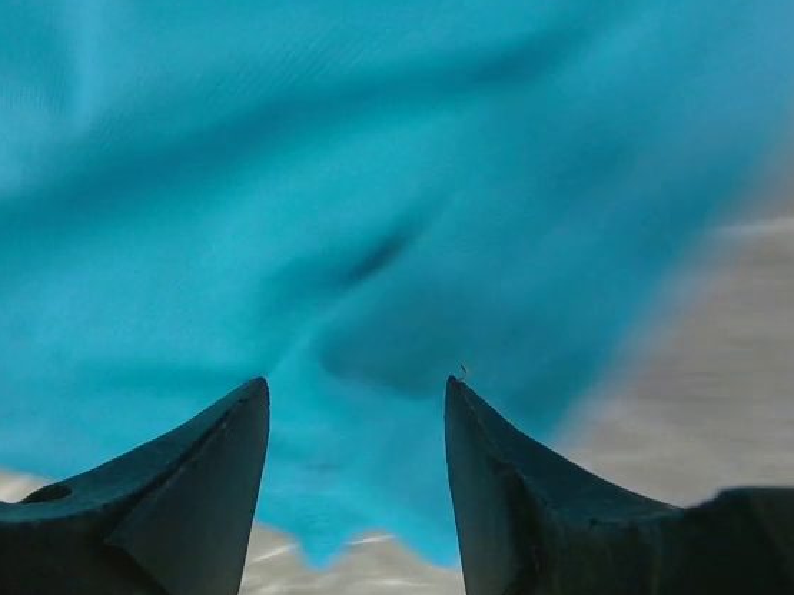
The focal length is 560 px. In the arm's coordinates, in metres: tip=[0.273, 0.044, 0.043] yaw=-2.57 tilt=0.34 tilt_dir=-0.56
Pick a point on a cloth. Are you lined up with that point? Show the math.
Cloth: pixel (342, 190)
Where the gripper would land: (374, 324)
Gap right in the image ≈ -0.009 m
Gap up in the image ≈ 0.044 m
Image right, in the arm's axes = (cos(yaw), sin(yaw)) = (cos(-2.57), sin(-2.57)) = (-0.841, -0.541)
Image up, in the arm's axes = (-sin(yaw), cos(yaw)) = (0.541, -0.841)
Move = gap right × image right + gap up × image up = -0.009 × (-0.841, -0.541) + 0.044 × (0.541, -0.841) = (0.031, -0.032) m
Goal = tip + move = (0.273, 0.044) + (0.031, -0.032) = (0.304, 0.012) m
Length of the move = √(0.031² + (-0.032)²) = 0.045 m
Lined up (within 0.02 m)? 0.045 ≥ 0.02, so no
